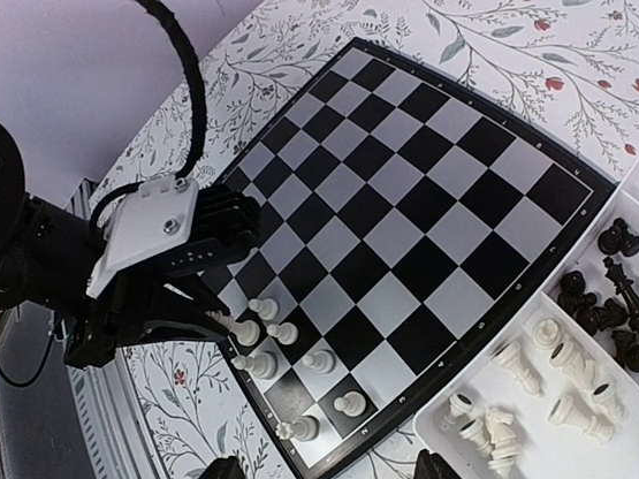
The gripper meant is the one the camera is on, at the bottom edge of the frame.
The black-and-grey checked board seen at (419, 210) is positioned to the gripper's right.
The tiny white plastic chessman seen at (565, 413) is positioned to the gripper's right.
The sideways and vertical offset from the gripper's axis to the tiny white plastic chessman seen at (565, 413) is 0.133 m right and 0.058 m down.
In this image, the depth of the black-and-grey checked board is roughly 0.255 m.
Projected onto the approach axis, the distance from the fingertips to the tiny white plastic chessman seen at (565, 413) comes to 0.065 m.
